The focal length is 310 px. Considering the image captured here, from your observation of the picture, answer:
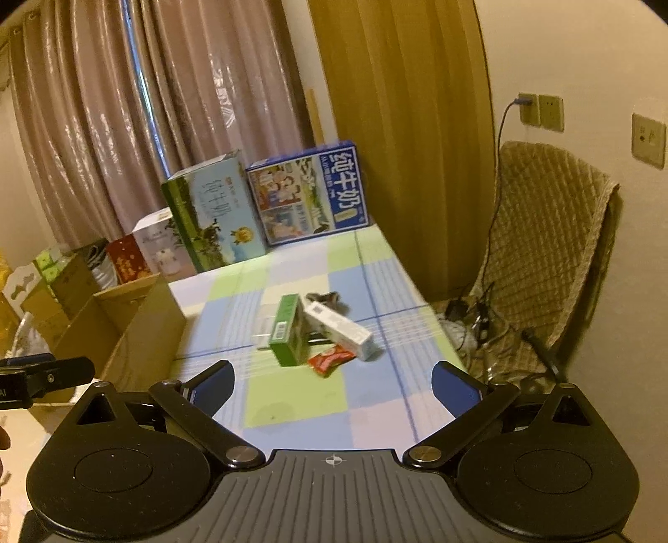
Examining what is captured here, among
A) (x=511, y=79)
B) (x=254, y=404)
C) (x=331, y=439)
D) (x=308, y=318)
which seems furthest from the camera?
(x=511, y=79)

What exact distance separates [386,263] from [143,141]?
1536mm

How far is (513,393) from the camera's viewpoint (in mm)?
77

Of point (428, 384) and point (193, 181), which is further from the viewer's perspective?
point (193, 181)

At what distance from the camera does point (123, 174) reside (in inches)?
55.52

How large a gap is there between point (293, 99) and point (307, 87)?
0.333 m

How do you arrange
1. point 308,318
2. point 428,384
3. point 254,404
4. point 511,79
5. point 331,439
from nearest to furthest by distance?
point 331,439 → point 428,384 → point 254,404 → point 308,318 → point 511,79

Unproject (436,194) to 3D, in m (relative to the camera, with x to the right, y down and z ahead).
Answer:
(0.326, -0.299, 0.912)

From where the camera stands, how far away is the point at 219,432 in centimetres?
6.4

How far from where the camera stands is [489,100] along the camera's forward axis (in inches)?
29.63

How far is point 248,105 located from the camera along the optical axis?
137.6 cm

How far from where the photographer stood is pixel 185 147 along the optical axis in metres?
1.415

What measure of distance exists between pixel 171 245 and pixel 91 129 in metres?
1.325

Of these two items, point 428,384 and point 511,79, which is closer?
point 428,384

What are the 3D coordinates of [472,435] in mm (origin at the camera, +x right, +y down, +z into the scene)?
(33, 34, 62)

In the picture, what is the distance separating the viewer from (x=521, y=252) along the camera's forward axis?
76.6 centimetres

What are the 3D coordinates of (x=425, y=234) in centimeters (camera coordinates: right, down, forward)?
(30.3, -17.9, 98.2)

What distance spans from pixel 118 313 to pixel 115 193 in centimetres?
129.4

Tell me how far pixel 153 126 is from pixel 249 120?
53.7 cm

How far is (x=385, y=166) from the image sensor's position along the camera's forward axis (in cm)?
84.2

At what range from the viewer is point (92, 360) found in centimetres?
51.8

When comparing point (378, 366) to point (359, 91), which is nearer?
point (378, 366)

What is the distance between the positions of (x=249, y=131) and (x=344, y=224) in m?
1.003
